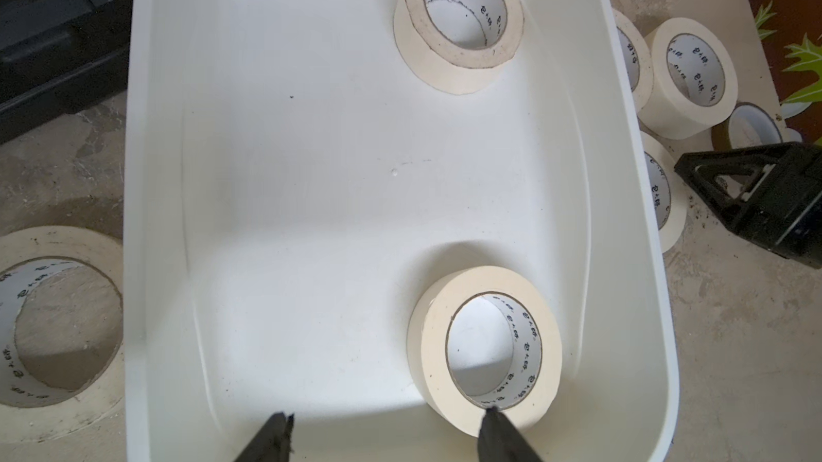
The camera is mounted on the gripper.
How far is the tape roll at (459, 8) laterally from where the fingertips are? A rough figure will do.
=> To line the gripper up with the tape roll at (459, 8), it needs to move 0.07 metres to the right.
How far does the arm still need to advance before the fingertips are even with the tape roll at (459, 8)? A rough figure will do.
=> To be level with the tape roll at (459, 8), the gripper must still advance 0.35 metres.
